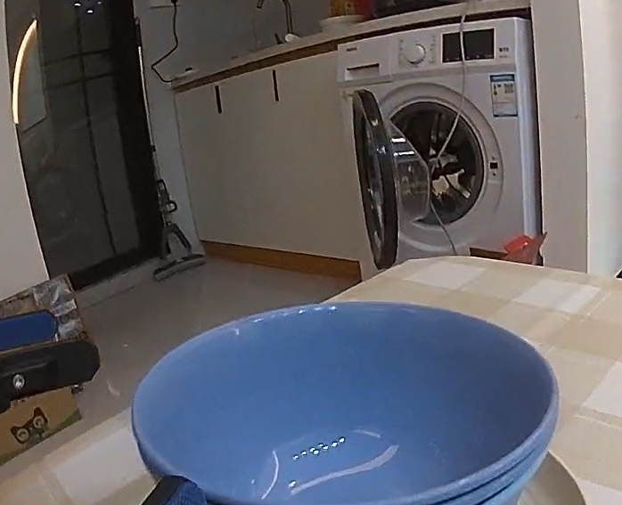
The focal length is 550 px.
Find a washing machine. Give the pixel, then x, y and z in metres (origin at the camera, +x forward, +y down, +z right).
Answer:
(453, 136), at (1.407, -0.316, 0.368)

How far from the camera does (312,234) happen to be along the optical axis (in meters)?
2.12

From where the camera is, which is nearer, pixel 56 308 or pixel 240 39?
pixel 56 308

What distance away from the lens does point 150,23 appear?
2413 mm

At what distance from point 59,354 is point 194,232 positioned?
2.58m

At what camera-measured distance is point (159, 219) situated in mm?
2582

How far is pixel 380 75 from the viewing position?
1.51 m

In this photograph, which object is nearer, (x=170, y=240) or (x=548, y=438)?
(x=548, y=438)

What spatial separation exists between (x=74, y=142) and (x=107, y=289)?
694 millimetres

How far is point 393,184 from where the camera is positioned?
1.21 metres

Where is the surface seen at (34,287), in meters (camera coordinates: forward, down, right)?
(1.603, 0.078, -0.903)

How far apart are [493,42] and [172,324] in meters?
1.42

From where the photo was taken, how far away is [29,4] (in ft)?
6.68

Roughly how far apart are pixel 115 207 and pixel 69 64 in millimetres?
715

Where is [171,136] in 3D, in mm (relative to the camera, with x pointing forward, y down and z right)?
(2584, -571, -695)

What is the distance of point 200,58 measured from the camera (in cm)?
260.9

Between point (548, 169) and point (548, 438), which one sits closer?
point (548, 438)

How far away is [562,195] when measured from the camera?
1263 millimetres
